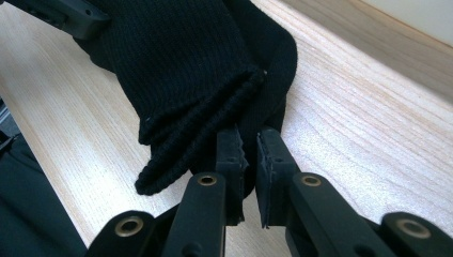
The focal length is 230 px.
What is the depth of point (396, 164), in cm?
10.8
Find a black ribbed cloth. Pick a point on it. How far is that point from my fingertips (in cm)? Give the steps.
Where the fingertips would meet: at (244, 142), depth ≈ 11.2 cm
Black ribbed cloth: at (189, 50), depth ≈ 10.7 cm
Forward = object depth - fingertip depth = 10.7 - 11.2 = -0.5 cm
Right of the fingertips ≈ -2.6 cm
Down from the fingertips ≈ -4.2 cm
Straight-line distance = √(forward² + right² + down²) = √((-0.5)² + (-2.6)² + (-4.2)²) = 5.0 cm
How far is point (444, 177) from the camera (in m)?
0.103
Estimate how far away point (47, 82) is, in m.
0.180
